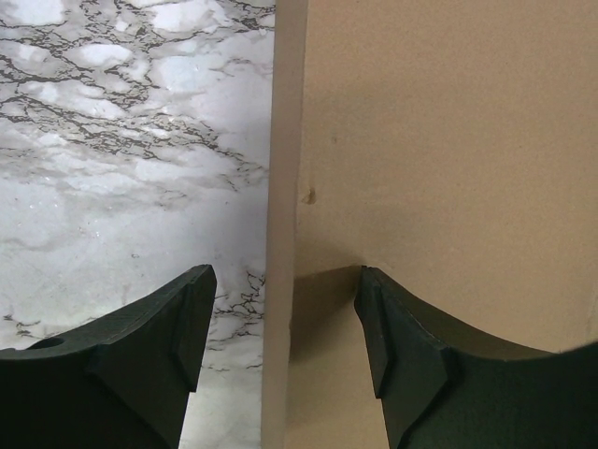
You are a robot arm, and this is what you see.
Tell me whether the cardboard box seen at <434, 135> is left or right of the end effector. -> Right
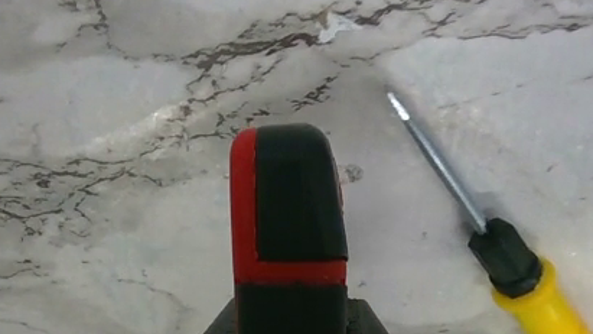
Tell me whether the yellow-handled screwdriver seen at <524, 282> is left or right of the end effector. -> Right
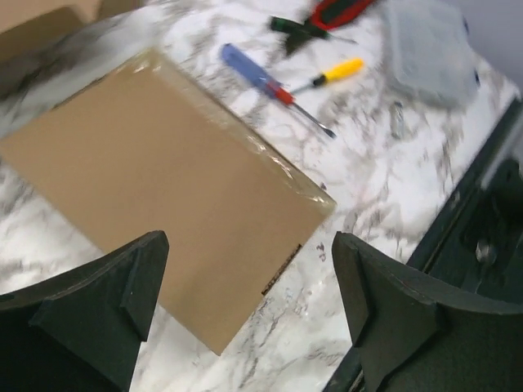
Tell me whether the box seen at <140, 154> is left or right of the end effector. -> Left
